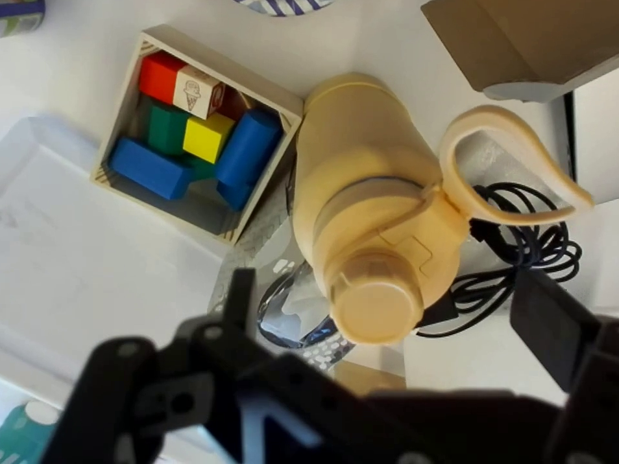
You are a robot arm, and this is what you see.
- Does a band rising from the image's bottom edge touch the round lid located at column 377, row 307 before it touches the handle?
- yes
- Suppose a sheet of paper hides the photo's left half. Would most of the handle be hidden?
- no
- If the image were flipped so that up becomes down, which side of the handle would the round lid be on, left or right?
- left
